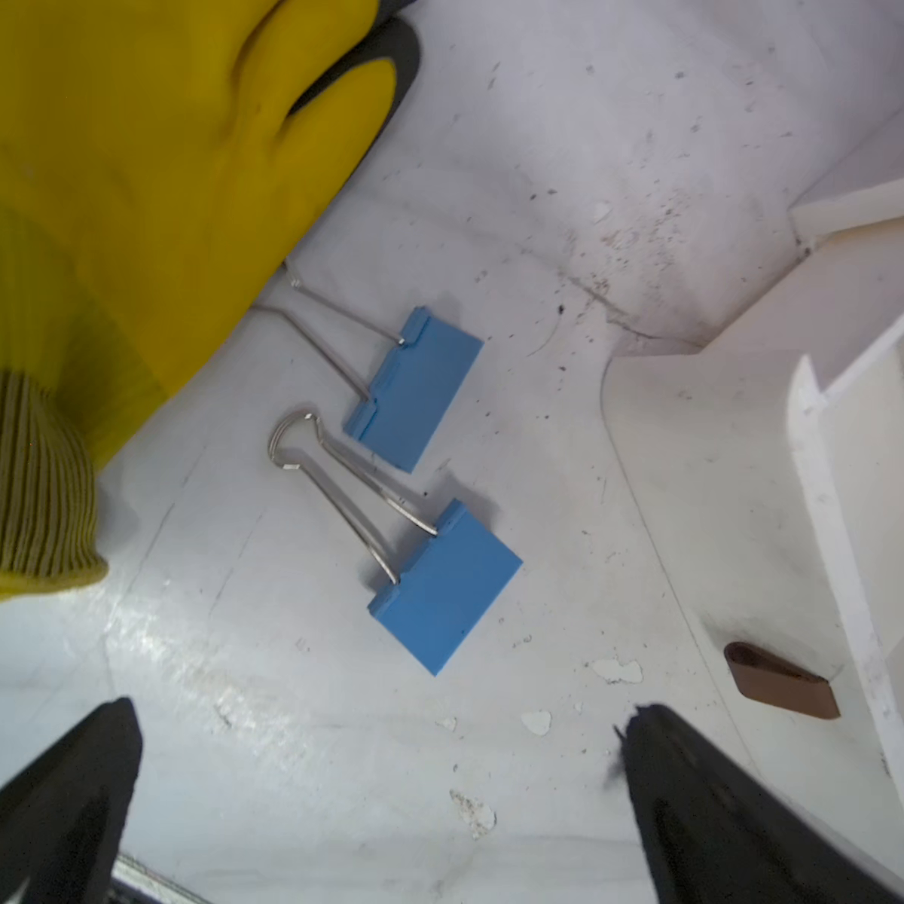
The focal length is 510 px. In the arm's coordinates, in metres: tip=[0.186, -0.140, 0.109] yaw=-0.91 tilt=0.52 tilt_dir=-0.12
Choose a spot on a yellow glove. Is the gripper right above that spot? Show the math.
Yellow glove: at (70, 195)
Going straight down, the gripper lands at: (291, 565)
Error right in the image: about -0.058 m
Error up in the image: about 0.106 m
Image right, in the arm's axes = (cos(yaw), sin(yaw)) = (cos(-0.91), sin(-0.91)) = (0.614, -0.790)
Image up, in the arm's axes = (-sin(yaw), cos(yaw)) = (0.790, 0.614)
Move = error right * image right + error up * image up = -0.058 * (0.614, -0.790) + 0.106 * (0.790, 0.614) = (0.048, 0.111) m
New position = tip + move = (0.186, -0.140) + (0.048, 0.111) = (0.234, -0.029) m
Length of the move = sqrt(0.048^2 + 0.111^2) = 0.121 m
Lined up (within 0.02 m)? 0.121 >= 0.02, so no
